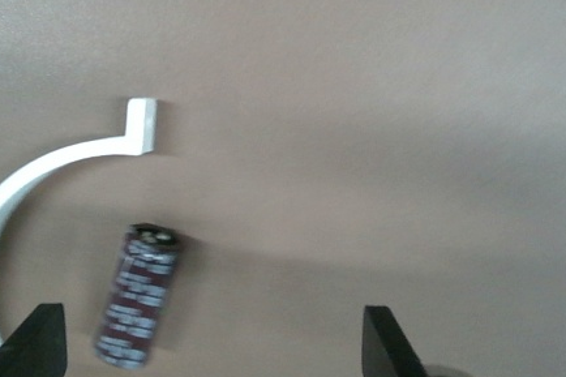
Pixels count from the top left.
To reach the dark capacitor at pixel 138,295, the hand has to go left.
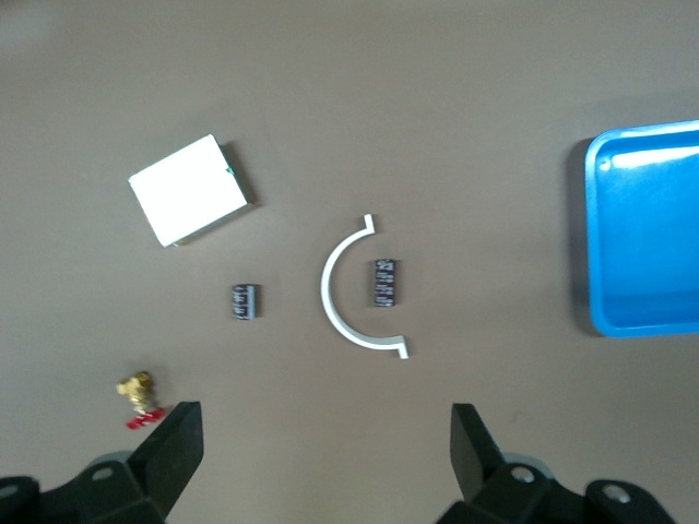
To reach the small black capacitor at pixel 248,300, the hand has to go left.
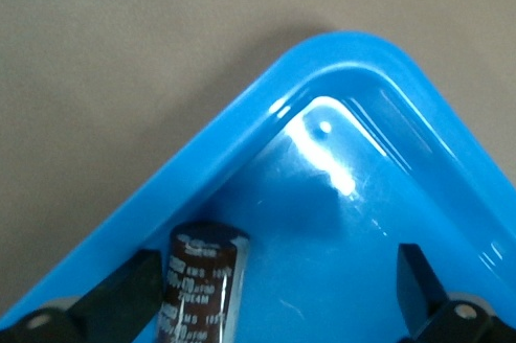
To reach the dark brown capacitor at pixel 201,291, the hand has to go left.
